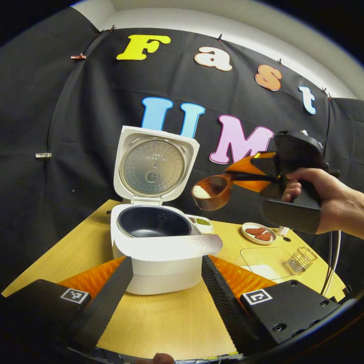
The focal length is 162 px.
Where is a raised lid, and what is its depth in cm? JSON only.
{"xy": [154, 164], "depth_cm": 46.8}
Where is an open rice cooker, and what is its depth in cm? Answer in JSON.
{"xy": [161, 243], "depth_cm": 28.6}
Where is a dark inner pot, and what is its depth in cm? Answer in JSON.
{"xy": [150, 222], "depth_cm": 53.4}
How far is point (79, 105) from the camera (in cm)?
71.8
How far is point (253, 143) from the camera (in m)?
0.784
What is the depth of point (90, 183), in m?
0.850
